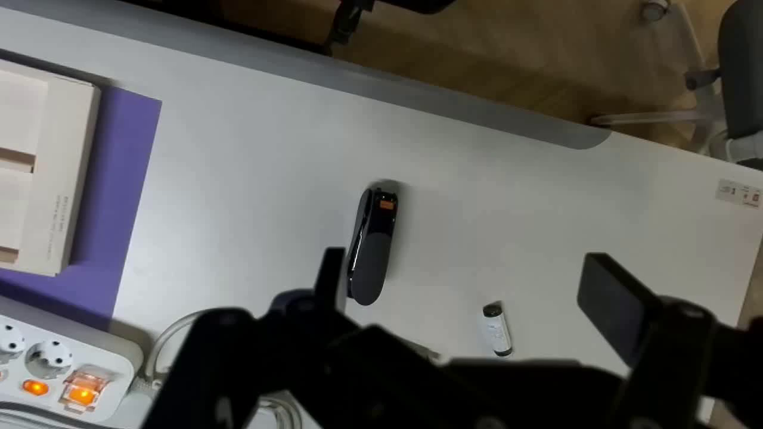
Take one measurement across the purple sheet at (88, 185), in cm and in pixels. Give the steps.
True size ~ 23.6 cm
Edges: (51, 312), (117, 88)
Size in the image = sqrt((117 - 51)**2 + (312 - 88)**2) = 234 px
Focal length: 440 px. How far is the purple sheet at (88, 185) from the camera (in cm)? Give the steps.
Distance = focal length * true size / size in the image = 440 * 23.6 / 234 = 44.4 cm
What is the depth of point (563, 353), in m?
0.611
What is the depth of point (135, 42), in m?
0.429
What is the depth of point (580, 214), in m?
0.587
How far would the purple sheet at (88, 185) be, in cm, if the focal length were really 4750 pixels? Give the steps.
Distance = focal length * true size / size in the image = 4750 * 23.6 / 234 = 479.1 cm
